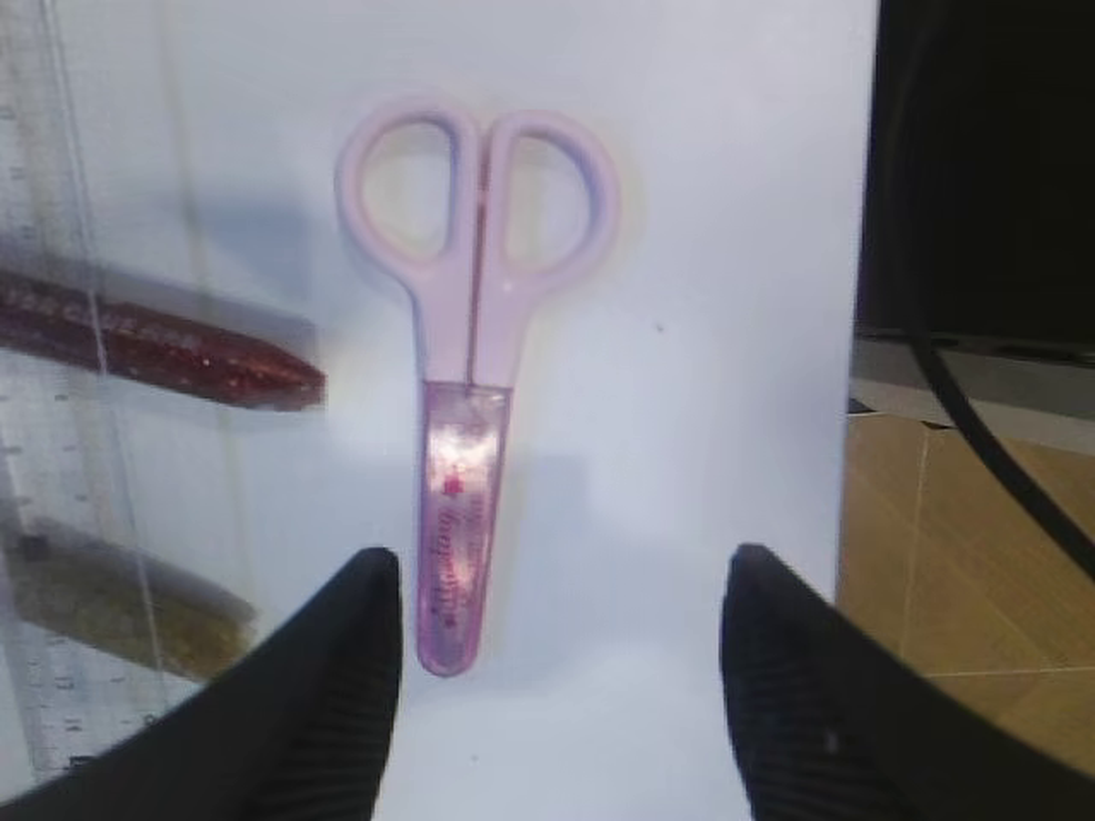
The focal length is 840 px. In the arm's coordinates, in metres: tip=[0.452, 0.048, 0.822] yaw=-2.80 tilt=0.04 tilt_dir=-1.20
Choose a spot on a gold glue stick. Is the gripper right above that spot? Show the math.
Gold glue stick: pixel (120, 599)
Spot straight below the gripper: (560, 438)
Offset right in the picture ≈ -0.090 m
Offset up in the picture ≈ -0.030 m
Picture right, in the arm's axes = (cos(yaw), sin(yaw)) = (cos(-2.80), sin(-2.80)) = (-0.942, -0.335)
Picture up, in the arm's axes = (-sin(yaw), cos(yaw)) = (0.335, -0.942)
Move = offset right × picture right + offset up × picture up = -0.090 × (-0.942, -0.335) + (-0.030) × (0.335, -0.942) = (0.075, 0.058) m
Goal = tip + move = (0.452, 0.048) + (0.075, 0.058) = (0.527, 0.106) m
Distance to move = √(0.075² + 0.058²) = 0.095 m
Lined up (within 0.02 m)? 0.095 ≥ 0.02, so no
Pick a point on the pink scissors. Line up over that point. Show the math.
Pink scissors: pixel (467, 447)
Spot straight below the gripper: (560, 438)
Offset right in the picture ≈ -0.019 m
Offset up in the picture ≈ 0.001 m
Picture right, in the arm's axes = (cos(yaw), sin(yaw)) = (cos(-2.80), sin(-2.80)) = (-0.942, -0.335)
Picture up, in the arm's axes = (-sin(yaw), cos(yaw)) = (0.335, -0.942)
Move = offset right × picture right + offset up × picture up = -0.019 × (-0.942, -0.335) + 0.001 × (0.335, -0.942) = (0.018, 0.005) m
Goal = tip + move = (0.452, 0.048) + (0.018, 0.005) = (0.470, 0.053) m
Distance to move = √(0.018² + 0.005²) = 0.019 m
Lined up before moving (within 0.02 m)? 0.019 < 0.02, so yes
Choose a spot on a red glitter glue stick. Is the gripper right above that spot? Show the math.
Red glitter glue stick: pixel (165, 336)
Spot straight below the gripper: (560, 438)
Offset right in the picture ≈ -0.073 m
Offset up in the picture ≈ 0.026 m
Picture right, in the arm's axes = (cos(yaw), sin(yaw)) = (cos(-2.80), sin(-2.80)) = (-0.942, -0.335)
Picture up, in the arm's axes = (-sin(yaw), cos(yaw)) = (0.335, -0.942)
Move = offset right × picture right + offset up × picture up = -0.073 × (-0.942, -0.335) + 0.026 × (0.335, -0.942) = (0.077, 0.000) m
Goal = tip + move = (0.452, 0.048) + (0.077, 0.000) = (0.529, 0.048) m
Distance to move = √(0.077² + 0.000²) = 0.077 m
Lined up (within 0.02 m)? 0.077 ≥ 0.02, so no
